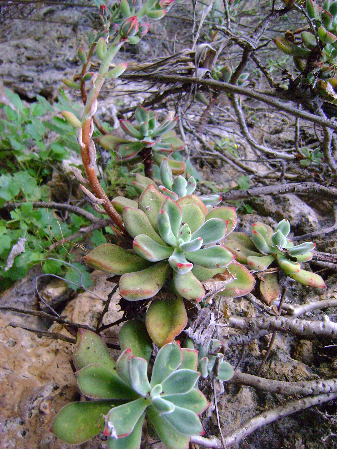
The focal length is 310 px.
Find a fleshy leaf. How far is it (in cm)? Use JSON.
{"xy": [115, 259], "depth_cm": 22.5}
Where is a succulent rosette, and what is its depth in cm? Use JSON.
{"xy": [274, 253], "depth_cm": 26.9}
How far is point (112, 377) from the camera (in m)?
0.200
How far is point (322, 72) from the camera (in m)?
0.308
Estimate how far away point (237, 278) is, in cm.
23.1
